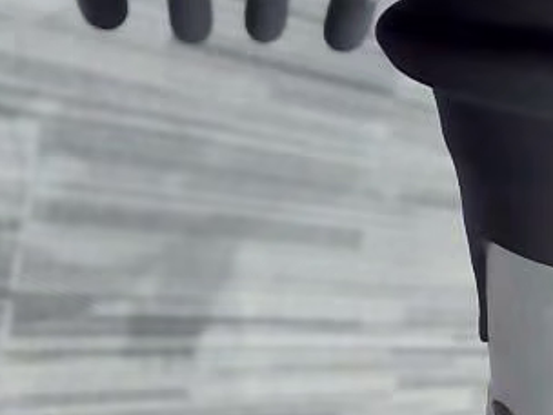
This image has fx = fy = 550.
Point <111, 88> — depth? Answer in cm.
57.0 cm.

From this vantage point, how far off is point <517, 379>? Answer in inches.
Maybe 3.5 in.

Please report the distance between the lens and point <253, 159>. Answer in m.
About 0.671 m.

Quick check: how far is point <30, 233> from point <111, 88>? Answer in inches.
About 6.9 in, straight-line.

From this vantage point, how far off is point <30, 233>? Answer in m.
Somewhere near 0.558 m.

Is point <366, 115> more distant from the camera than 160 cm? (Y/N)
N

